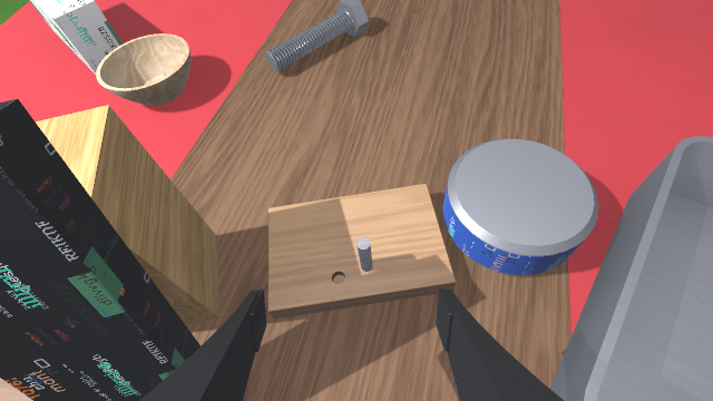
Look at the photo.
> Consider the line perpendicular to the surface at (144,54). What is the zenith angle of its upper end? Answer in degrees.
around 62°
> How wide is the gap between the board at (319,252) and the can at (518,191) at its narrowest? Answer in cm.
around 0.6 cm
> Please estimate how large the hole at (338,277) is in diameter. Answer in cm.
around 0.8 cm
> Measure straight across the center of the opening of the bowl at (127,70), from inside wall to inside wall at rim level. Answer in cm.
around 7.5 cm
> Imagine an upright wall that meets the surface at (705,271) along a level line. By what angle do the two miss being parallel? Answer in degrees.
around 90°
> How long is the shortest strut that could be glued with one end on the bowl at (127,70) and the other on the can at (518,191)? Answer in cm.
around 24.5 cm
